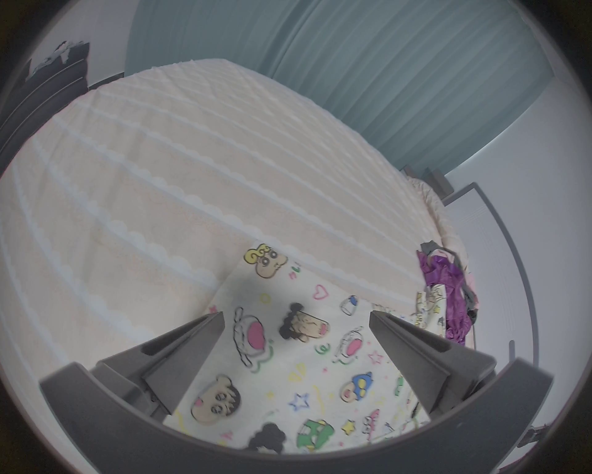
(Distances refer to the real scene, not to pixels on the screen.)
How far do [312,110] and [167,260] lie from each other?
2.674ft

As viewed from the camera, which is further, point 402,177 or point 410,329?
point 402,177

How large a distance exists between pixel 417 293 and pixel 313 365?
35.9cm

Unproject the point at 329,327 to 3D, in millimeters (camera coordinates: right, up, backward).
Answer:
(44, -117, -189)

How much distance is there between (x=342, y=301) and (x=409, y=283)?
259 millimetres

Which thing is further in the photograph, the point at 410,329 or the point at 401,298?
the point at 401,298

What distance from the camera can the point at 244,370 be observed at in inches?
4.93

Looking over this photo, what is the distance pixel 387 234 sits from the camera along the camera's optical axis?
0.396 meters

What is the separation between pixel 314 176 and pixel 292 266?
0.226 meters

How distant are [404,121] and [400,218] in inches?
40.64

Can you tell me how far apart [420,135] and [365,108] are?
20.45 inches

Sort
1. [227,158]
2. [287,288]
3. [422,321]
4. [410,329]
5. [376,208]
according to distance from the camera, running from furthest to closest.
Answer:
[376,208]
[422,321]
[227,158]
[287,288]
[410,329]

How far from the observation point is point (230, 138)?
0.269 meters

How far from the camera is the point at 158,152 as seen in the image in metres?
0.181

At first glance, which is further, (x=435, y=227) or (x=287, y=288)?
(x=435, y=227)

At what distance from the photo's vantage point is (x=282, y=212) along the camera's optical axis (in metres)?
0.247

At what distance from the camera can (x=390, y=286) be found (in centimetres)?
30.1

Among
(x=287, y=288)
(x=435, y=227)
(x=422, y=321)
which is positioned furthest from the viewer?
(x=435, y=227)

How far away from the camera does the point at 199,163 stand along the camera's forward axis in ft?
0.690

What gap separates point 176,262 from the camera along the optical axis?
0.143 m

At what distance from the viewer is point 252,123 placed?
0.332 m

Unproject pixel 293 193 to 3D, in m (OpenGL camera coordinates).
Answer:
(-0.002, 0.078, -0.281)

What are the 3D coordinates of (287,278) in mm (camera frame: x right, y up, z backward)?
(-10, -51, -194)
